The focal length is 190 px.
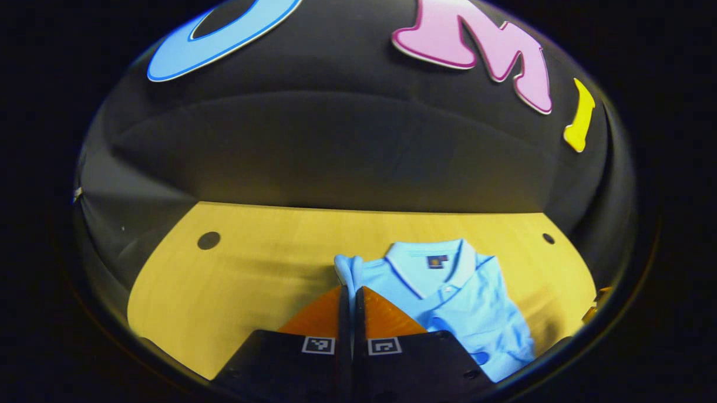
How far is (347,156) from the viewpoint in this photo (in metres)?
0.259

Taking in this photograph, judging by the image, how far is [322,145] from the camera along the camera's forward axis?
243 mm

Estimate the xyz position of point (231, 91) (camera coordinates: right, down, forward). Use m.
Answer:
(-0.165, -0.166, 0.163)

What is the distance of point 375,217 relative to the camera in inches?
13.90

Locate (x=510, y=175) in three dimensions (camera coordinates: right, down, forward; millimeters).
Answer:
(304, -61, 281)

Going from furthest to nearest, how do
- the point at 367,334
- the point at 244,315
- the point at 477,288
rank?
the point at 477,288, the point at 244,315, the point at 367,334

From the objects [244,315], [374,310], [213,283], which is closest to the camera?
[374,310]

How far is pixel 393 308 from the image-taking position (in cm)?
9.7

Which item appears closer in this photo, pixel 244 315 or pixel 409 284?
pixel 244 315

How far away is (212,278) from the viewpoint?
192mm

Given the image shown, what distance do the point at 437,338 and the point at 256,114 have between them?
0.296 meters

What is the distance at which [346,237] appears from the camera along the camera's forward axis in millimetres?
305

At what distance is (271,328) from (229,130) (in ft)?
1.002

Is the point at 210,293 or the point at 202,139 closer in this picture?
the point at 210,293

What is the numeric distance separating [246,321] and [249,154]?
0.868ft

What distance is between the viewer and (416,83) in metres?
0.177

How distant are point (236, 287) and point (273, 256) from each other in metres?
0.081

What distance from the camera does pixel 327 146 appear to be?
0.802 ft

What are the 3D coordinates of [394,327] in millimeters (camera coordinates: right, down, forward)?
(19, 73, 75)

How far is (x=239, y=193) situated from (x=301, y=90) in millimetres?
243

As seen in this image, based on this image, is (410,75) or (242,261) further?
(242,261)

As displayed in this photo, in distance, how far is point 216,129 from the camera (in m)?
0.199

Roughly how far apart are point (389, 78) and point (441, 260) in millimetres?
318
